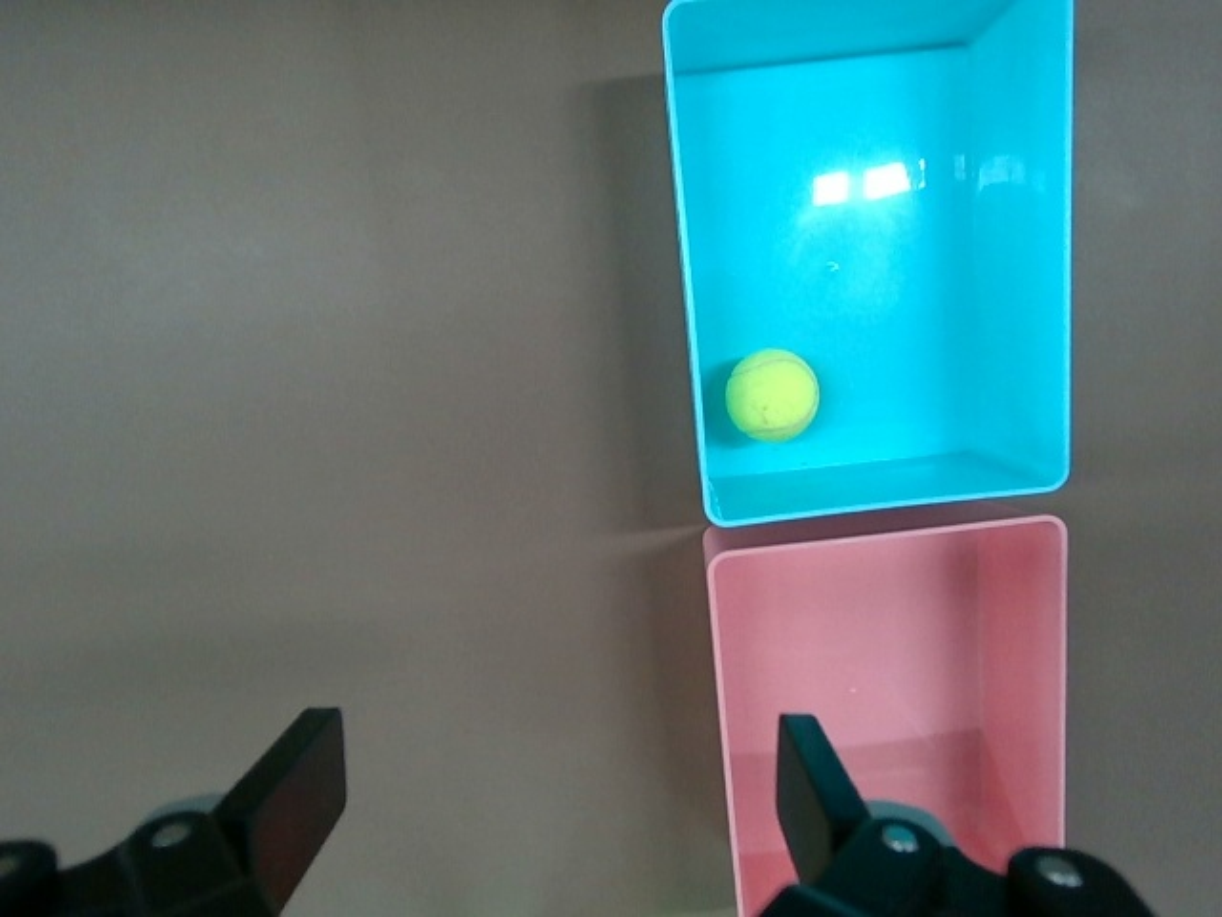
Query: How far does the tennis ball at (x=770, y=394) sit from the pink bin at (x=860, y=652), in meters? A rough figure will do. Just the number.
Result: 0.24
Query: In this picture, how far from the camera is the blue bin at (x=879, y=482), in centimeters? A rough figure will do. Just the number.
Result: 51
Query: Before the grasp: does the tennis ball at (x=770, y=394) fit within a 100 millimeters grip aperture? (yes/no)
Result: yes
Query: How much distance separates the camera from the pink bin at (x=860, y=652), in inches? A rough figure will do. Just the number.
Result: 23
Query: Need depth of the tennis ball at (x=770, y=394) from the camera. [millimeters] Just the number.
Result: 510
